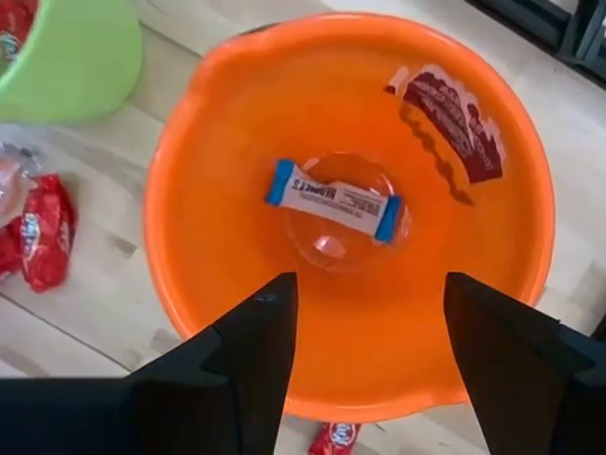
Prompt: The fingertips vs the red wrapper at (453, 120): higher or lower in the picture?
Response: lower

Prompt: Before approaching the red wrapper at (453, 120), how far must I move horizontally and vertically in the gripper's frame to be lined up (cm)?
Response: right: 4 centimeters and up: 3 centimeters

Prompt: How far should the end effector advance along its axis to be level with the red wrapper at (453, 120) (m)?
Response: 0.11 meters

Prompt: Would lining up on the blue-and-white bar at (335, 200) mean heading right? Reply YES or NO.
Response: NO

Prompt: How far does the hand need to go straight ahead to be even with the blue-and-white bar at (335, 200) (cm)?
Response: 18 centimeters

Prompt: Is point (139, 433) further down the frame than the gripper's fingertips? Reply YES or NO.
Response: YES

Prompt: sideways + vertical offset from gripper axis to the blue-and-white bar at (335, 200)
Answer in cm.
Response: left: 2 centimeters and down: 3 centimeters

